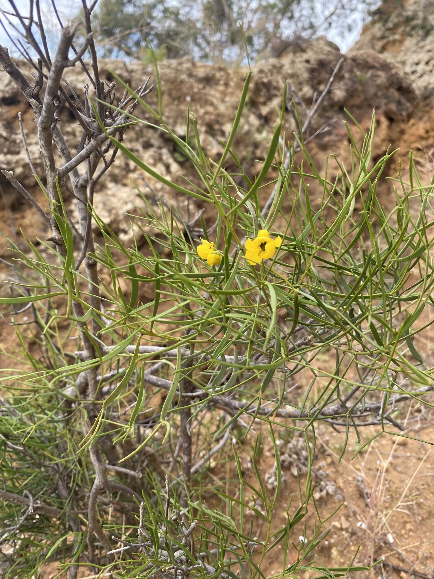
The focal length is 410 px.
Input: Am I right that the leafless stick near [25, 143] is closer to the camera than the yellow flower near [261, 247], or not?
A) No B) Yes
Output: A
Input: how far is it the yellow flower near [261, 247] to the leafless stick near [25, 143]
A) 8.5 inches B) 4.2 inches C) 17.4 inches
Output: A
